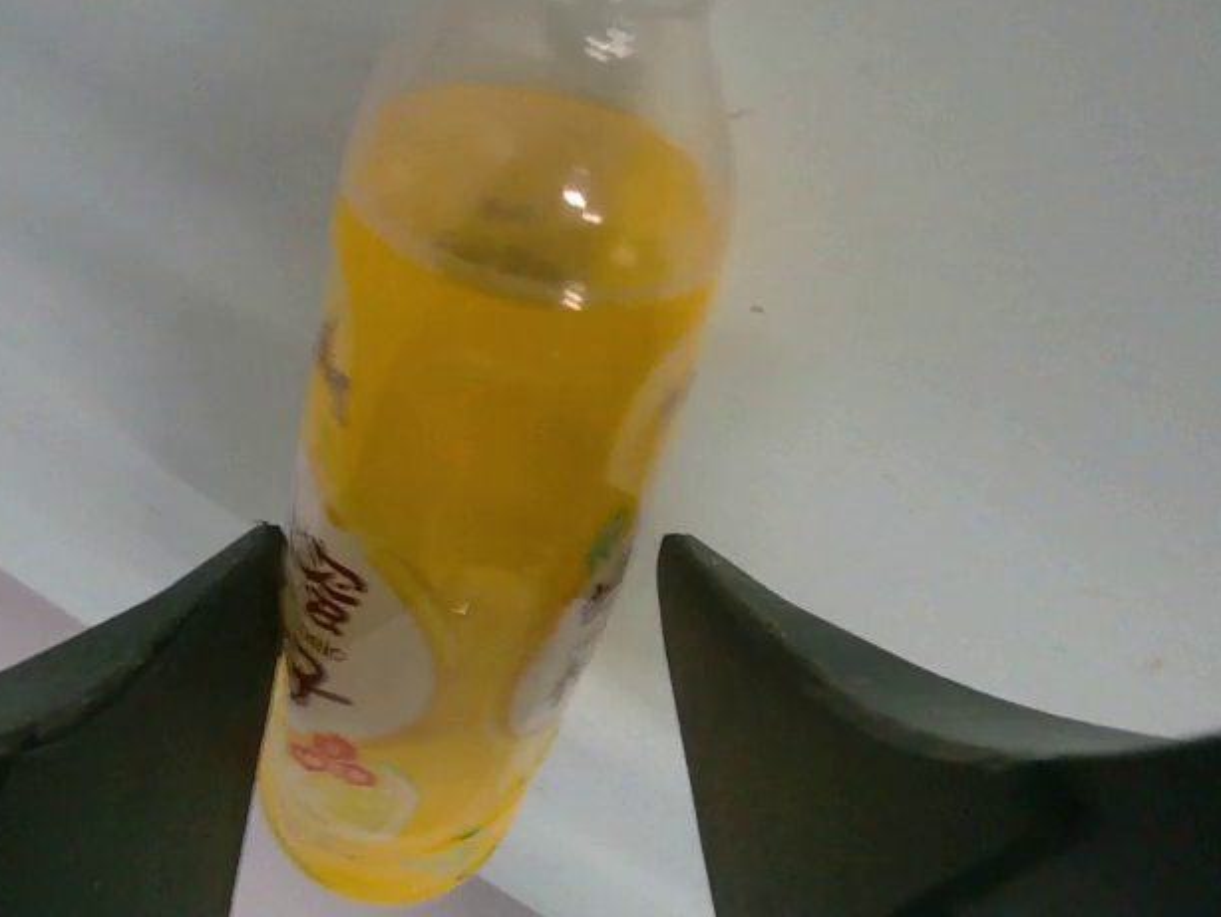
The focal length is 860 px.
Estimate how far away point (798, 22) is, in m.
0.101
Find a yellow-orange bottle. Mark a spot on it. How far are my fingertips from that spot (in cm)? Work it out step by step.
Where the fingertips would meet: at (471, 543), depth ≈ 14.9 cm
Yellow-orange bottle: at (533, 195), depth ≈ 10.4 cm
Forward = object depth − fingertip depth = 10.4 − 14.9 = -4.5 cm
Right of the fingertips ≈ 0.8 cm
Down from the fingertips ≈ -4.7 cm
Straight-line distance = √(forward² + right² + down²) = √((-4.5)² + 0.8² + (-4.7)²) = 6.6 cm
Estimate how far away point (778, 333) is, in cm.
13.2
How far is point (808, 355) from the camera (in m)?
0.133
